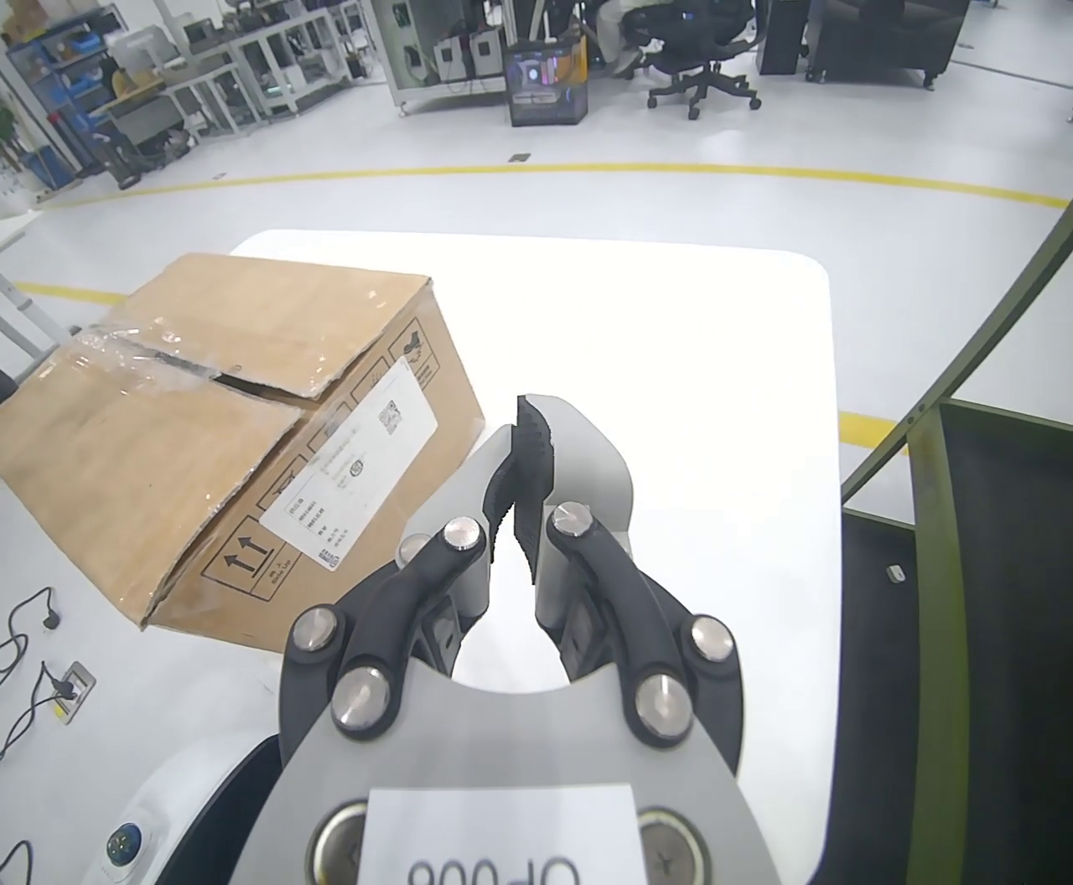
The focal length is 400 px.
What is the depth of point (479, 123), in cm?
263.8
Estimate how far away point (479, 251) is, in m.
0.572
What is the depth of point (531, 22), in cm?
227.4
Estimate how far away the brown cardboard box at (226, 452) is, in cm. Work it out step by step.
Actual span ≈ 24.3 cm
Endpoints: (82, 571), (430, 285)
Span in pixels = √((430 − 82)² + (571 − 285)²) = 450 px
Depth = focal length × actual span / span in pixels = 400 × 24.3 / 450 = 21.6 cm
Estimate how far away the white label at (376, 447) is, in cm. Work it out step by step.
Actual span ≈ 12.9 cm
Endpoints: (295, 546), (422, 393)
Span in pixels = √((422 − 295)² + (546 − 393)²) = 199 px
Depth = focal length × actual span / span in pixels = 400 × 12.9 / 199 = 25.9 cm
